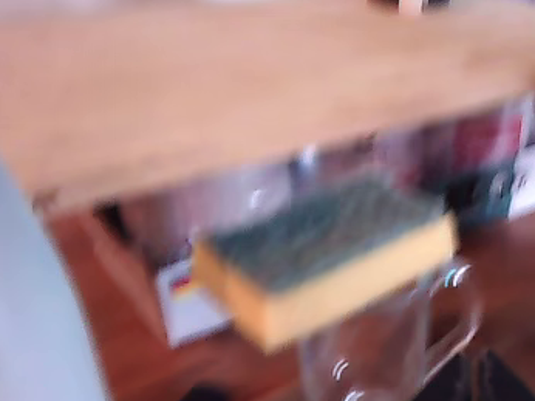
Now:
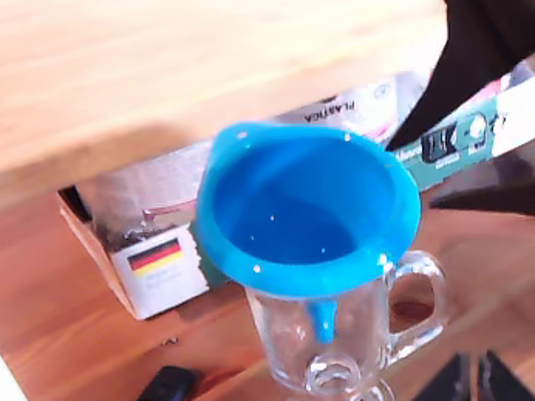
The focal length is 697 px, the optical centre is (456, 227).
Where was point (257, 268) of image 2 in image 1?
moved
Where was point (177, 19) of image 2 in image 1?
[230, 64]
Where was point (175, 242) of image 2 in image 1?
hidden
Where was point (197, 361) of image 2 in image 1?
[227, 384]
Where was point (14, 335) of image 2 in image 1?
hidden
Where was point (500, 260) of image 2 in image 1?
[521, 302]
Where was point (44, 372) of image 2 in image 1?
hidden
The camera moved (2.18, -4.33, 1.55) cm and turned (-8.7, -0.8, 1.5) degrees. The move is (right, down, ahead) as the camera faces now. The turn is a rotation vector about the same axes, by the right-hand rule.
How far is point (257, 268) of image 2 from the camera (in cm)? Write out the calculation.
Same point in image 1: it moved, so can't triangulate
Depth: about 24.7 cm
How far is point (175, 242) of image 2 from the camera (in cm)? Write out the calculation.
Same point in image 1: hidden, so can't triangulate
Depth: about 39.0 cm
